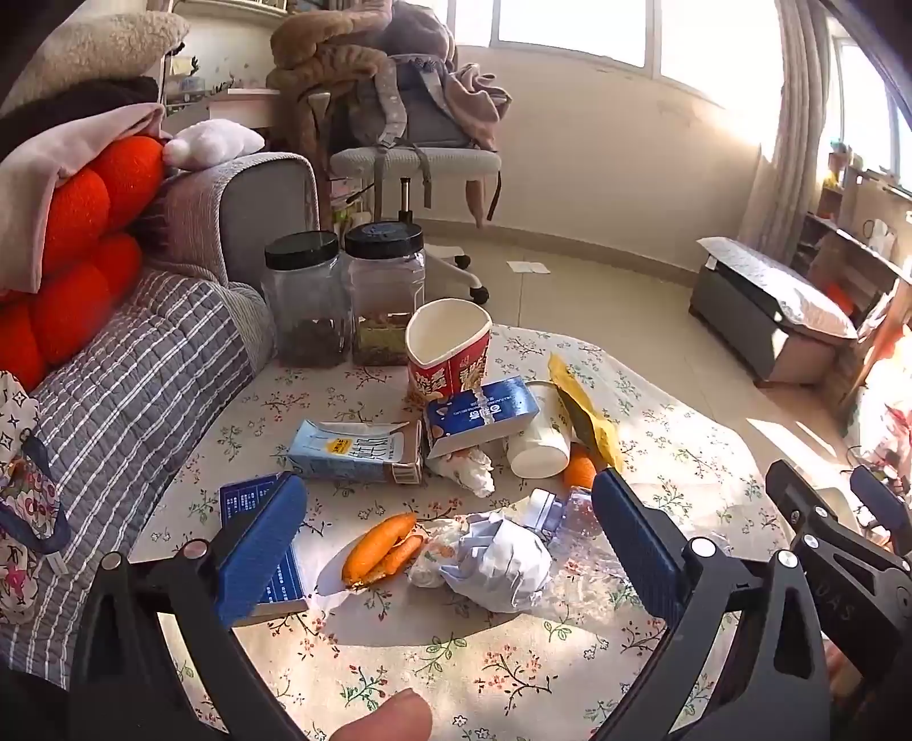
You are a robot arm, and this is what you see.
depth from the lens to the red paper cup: 399mm
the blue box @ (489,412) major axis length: 98mm
